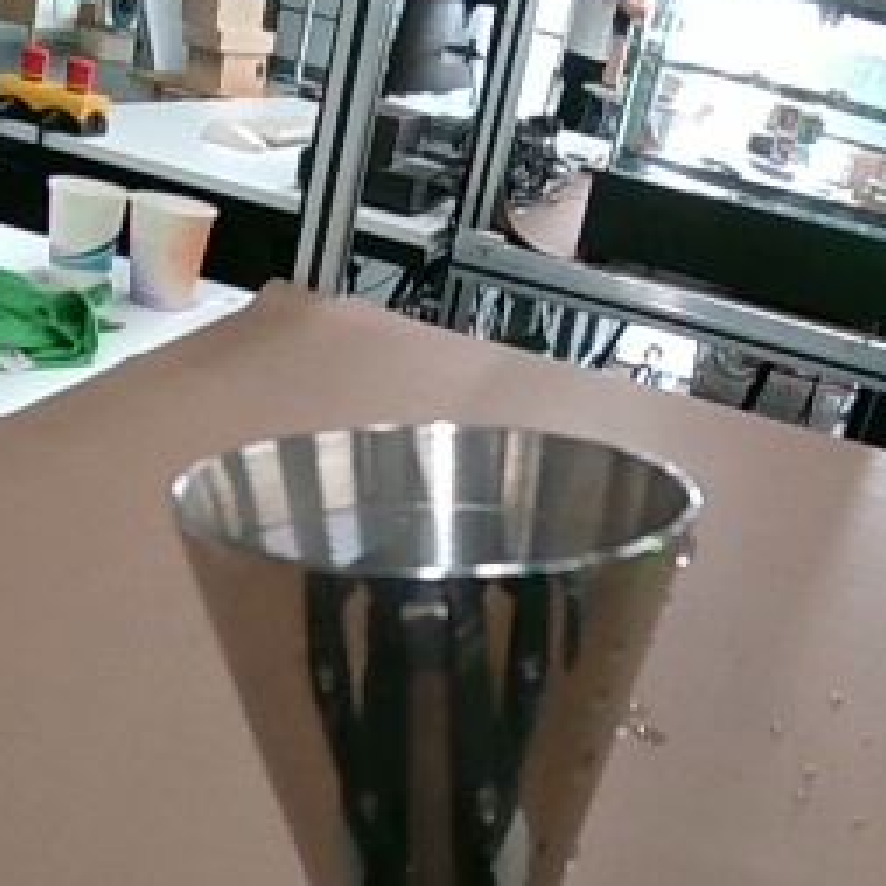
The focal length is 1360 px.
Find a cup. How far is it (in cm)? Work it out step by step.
Location: (173, 225)
Edge pixels: (173, 194), (173, 306)
Size in pixels = 306 - 194 = 112 px
Physical size ≈ 9.6 cm
Depth = focal length * physical size / size in pixels = 1360 * 9.6 / 112 = 116.6 cm
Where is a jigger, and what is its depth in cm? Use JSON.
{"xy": [435, 597], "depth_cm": 10.5}
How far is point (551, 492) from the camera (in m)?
0.143
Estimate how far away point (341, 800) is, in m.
0.117
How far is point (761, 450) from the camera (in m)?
1.152
